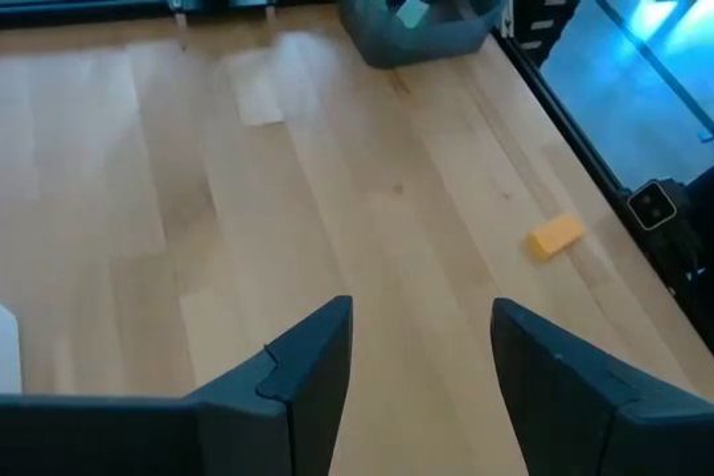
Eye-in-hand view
the small orange wooden bar at (555,237), width
[metres]
0.034 meters
Tell me how far into the scene the small orange wooden bar at (555,237) sits, measured from the camera. [metres]
0.450 meters
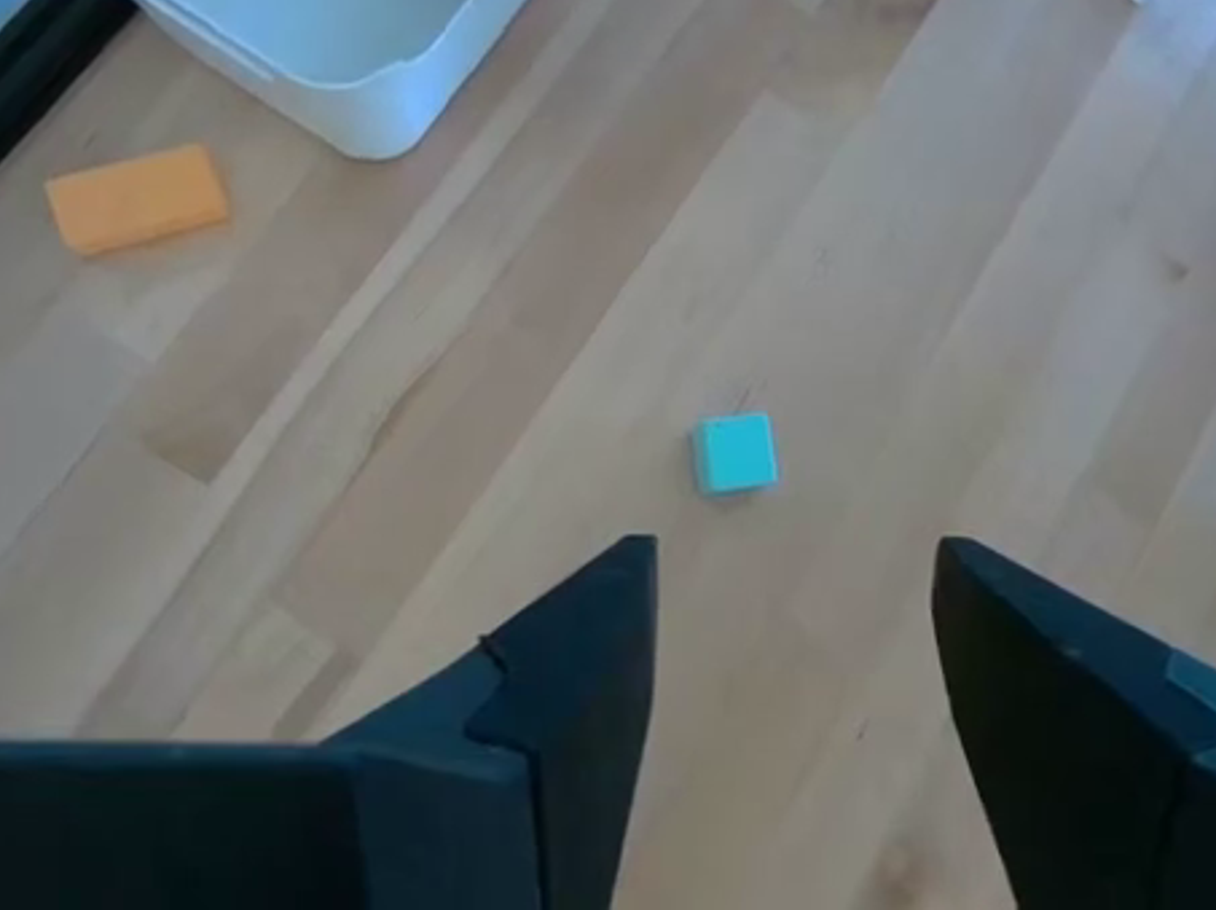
the teal cube at (736,449), width
[metres]
0.035 meters
Tell me how far into the scene the teal cube at (736,449) sits, measured from the camera. [metres]
0.376 meters
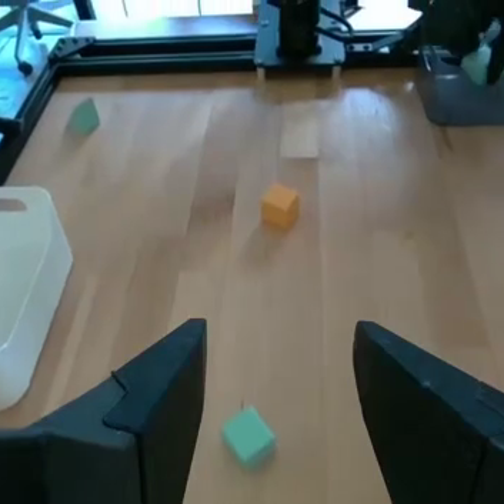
Tell me how far into the scene the teal cube at (247,437) sits, measured from the camera. [metres]
0.341 meters
